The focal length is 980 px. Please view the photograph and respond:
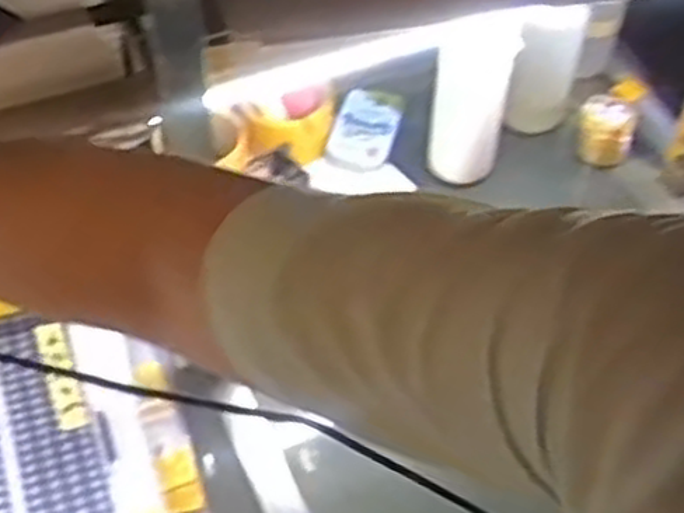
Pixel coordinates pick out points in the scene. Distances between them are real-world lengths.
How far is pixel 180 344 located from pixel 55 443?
0.407 metres

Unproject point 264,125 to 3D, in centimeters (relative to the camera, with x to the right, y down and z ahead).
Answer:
(-7.7, -13.0, 96.8)

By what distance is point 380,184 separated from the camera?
1.017 metres

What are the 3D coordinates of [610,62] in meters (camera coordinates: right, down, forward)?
(0.312, -0.226, 1.142)

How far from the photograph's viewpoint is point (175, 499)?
745 mm

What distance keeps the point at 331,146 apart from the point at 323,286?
2.249 ft

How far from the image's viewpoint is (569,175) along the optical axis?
3.426 ft

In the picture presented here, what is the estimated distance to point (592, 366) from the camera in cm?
26.7

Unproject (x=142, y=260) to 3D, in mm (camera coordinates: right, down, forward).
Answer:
(-80, 1, 390)

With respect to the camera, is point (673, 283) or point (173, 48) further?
point (173, 48)

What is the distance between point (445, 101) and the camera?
924 mm

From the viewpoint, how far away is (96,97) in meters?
0.577

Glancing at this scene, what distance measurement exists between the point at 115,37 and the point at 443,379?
402mm

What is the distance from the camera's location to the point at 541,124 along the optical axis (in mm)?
1064

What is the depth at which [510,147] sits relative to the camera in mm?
1051

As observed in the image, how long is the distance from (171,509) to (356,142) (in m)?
0.435

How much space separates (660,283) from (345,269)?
107mm

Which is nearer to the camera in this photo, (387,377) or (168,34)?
(387,377)

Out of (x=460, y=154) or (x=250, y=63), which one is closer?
(x=250, y=63)

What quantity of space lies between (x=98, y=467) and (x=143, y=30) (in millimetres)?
343

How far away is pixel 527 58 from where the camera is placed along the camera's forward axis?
3.198 ft

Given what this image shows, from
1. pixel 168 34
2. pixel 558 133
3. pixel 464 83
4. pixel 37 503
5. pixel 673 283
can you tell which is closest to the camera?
pixel 673 283

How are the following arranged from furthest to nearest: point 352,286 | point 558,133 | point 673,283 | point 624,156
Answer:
point 558,133 → point 624,156 → point 352,286 → point 673,283
